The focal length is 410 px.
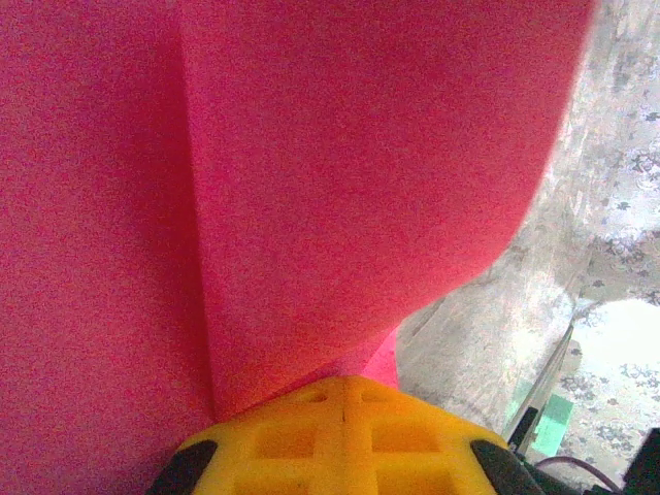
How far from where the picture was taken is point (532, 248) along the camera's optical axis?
0.23 meters

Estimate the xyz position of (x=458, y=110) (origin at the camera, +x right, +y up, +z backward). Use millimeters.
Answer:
(29, 33, -96)

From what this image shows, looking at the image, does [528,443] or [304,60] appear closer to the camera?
[304,60]

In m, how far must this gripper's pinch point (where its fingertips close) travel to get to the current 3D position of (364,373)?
0.01

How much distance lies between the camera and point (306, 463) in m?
0.06

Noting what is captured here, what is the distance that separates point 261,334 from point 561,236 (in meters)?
0.28

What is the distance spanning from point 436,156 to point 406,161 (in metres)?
0.01

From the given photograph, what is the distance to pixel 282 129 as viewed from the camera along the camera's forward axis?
0.06 metres

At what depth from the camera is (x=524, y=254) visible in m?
0.21

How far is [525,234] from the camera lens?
0.20 meters

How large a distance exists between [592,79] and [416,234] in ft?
0.66

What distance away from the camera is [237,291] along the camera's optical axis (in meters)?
0.06

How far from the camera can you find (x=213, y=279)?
6.0cm

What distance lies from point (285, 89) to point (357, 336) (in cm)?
5.6

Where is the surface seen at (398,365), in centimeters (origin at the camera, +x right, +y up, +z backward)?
(1.9, -3.6, -12.4)

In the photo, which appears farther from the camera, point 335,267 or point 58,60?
point 335,267

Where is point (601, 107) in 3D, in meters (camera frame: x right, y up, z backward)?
(0.181, 0.095, -0.272)

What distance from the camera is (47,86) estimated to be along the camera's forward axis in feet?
0.12

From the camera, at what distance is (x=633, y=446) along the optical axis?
1.968ft

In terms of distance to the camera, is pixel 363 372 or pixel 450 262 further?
pixel 450 262

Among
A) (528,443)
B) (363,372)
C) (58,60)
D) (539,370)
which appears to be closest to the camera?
(58,60)

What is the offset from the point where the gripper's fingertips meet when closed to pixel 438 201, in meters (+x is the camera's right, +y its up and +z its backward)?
(0.024, 0.046, -0.007)

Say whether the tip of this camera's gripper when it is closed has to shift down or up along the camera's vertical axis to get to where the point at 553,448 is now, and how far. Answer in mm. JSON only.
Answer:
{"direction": "down", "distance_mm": 228}

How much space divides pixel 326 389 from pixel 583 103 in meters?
0.23

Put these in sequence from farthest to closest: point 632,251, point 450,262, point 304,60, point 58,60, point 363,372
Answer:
1. point 632,251
2. point 450,262
3. point 363,372
4. point 304,60
5. point 58,60

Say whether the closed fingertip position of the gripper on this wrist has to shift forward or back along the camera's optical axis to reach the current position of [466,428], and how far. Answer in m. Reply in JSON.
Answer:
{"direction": "back", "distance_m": 0.026}
